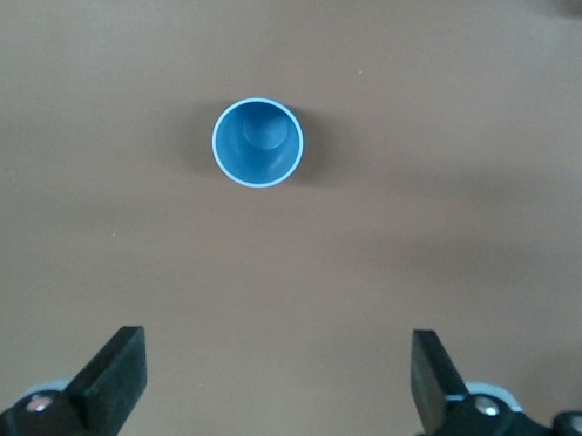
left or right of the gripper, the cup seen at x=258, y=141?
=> Left, as far as I can tell.
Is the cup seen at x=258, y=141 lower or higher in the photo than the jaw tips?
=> The cup seen at x=258, y=141 is higher in the photo.
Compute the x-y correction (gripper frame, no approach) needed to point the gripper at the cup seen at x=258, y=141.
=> Shift 4.5 centimeters to the left and 5.8 centimeters up.
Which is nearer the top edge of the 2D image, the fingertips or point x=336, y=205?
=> Point x=336, y=205 is closer to the top edge than the fingertips.
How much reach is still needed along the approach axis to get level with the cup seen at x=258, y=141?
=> 34.6 centimeters in the pointing direction.
